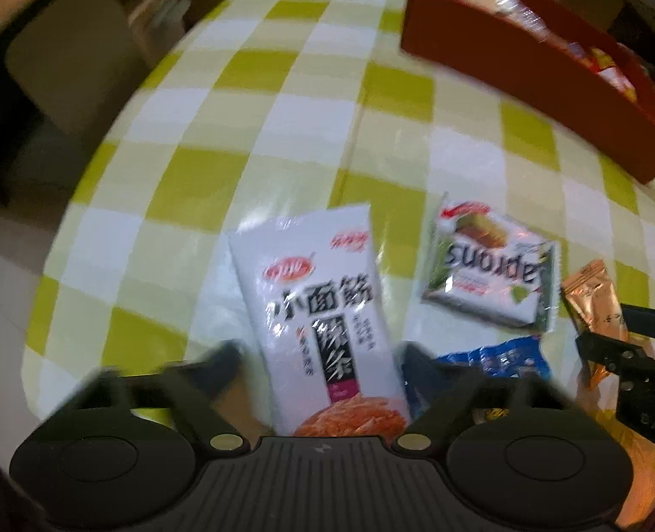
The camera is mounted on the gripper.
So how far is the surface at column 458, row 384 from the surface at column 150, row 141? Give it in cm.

My estimate is 24.7 cm.

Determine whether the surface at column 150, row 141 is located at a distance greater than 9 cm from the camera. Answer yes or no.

Yes

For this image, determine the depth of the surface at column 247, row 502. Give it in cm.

Roughly 4.2 cm.

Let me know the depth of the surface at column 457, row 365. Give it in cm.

Somewhere near 10.3 cm.

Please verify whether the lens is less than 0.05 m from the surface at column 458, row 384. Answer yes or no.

No

